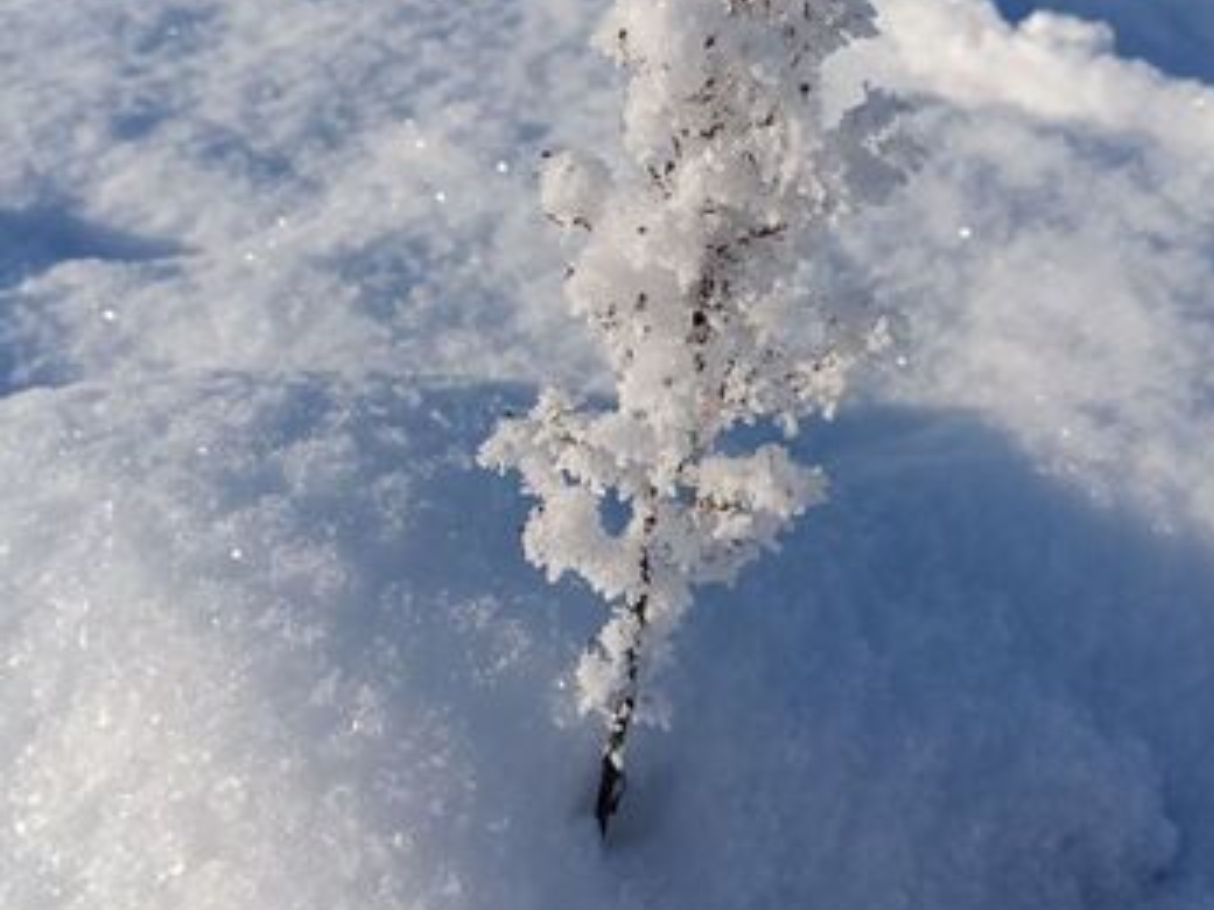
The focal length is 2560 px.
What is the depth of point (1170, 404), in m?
0.628
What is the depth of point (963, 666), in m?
0.537
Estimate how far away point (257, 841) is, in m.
0.477
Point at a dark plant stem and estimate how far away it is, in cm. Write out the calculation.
Pixel: (627, 691)
Opposite edges: (603, 838), (652, 505)
Span in pixels = √((652 - 603)² + (838 - 505)²) = 337 px
True span ≈ 6.5 cm
Depth = focal length · true span / span in pixels = 2560 · 6.5 / 337 = 49.4 cm
